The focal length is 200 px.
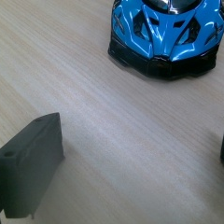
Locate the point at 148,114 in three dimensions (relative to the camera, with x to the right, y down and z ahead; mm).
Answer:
(21, 1, 113)

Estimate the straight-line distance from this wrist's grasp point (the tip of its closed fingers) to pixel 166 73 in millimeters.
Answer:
33

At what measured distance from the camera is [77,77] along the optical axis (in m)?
0.128

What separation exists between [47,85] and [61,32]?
0.154 feet

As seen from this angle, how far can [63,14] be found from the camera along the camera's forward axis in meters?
0.157

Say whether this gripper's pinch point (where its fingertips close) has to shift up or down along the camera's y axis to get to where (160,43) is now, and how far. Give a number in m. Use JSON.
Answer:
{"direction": "up", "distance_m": 0.045}

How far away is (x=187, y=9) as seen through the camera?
0.115 metres

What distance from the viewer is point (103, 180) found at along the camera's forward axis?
0.319ft

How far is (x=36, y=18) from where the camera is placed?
157mm

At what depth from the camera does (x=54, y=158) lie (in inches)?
3.32

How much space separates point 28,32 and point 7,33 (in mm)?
15

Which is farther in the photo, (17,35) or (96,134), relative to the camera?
(17,35)

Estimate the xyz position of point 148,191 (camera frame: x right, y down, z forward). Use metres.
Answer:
(0.017, 0.037, 0.093)

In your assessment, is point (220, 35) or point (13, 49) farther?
point (13, 49)

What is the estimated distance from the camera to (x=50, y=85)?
0.414 feet

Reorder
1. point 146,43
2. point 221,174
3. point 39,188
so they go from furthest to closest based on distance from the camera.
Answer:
point 146,43
point 221,174
point 39,188

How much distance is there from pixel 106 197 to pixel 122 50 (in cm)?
8.2

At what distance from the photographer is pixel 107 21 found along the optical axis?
0.152 m

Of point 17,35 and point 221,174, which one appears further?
point 17,35

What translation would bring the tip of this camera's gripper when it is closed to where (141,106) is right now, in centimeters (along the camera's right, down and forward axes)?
(0.1, -1.0, 0.4)

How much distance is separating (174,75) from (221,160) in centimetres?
5.3

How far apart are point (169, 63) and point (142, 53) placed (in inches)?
0.65

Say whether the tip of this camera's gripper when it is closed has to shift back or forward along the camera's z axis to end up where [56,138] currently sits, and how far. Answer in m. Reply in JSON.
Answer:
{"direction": "back", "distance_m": 0.026}

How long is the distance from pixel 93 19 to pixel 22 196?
0.433ft

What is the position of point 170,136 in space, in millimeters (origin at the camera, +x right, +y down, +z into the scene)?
(31, 13, 105)

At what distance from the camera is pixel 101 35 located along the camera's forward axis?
145mm

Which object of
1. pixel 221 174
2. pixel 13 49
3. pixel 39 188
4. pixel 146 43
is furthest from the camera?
pixel 13 49
